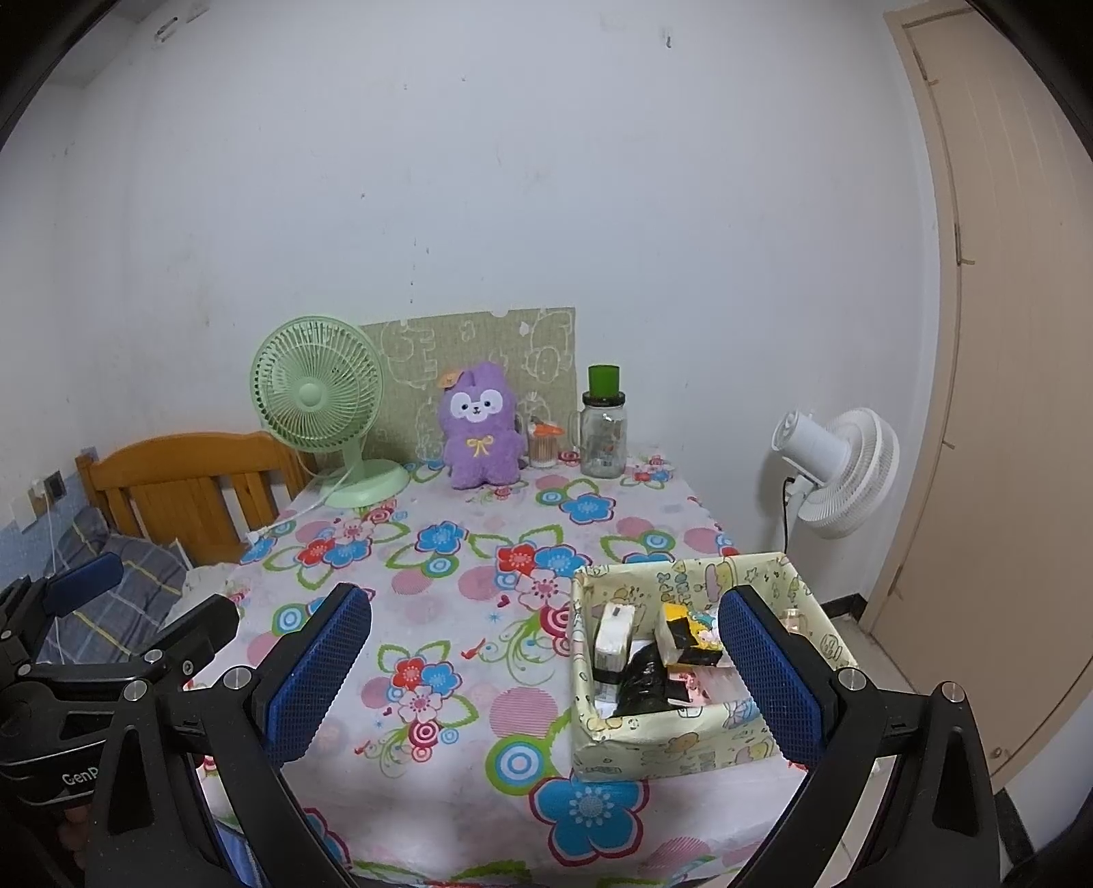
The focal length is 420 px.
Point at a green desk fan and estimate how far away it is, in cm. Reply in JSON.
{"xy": [316, 380], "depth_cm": 53.3}
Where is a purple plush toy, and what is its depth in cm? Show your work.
Location: (483, 448)
Edges: (443, 430), (515, 420)
Size in pixels = √((515 − 443)² + (430 − 420)²) = 73 px
True size ≈ 12.6 cm
Depth = focal length × true size / size in pixels = 420 × 12.6 / 73 = 72.5 cm
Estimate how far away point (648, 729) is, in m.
0.20
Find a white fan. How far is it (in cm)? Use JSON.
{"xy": [848, 460], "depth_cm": 67.9}
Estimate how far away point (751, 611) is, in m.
0.09
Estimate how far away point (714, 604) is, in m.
0.35
